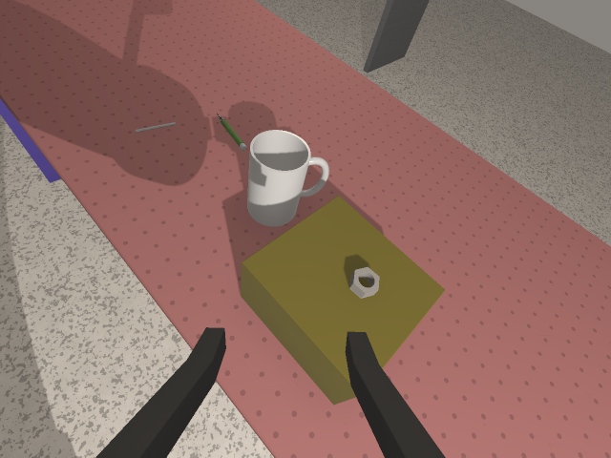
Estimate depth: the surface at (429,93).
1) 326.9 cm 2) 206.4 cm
2

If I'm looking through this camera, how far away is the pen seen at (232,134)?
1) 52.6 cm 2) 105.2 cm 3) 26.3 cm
1

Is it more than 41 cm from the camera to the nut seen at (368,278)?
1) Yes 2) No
2

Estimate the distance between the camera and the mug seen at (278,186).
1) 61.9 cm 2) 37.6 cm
2

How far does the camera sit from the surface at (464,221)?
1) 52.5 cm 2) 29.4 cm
1

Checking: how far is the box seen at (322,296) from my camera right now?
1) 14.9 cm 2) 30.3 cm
2

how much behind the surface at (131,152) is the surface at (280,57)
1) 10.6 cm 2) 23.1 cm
2

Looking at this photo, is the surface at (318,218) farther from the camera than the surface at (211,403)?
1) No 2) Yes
1

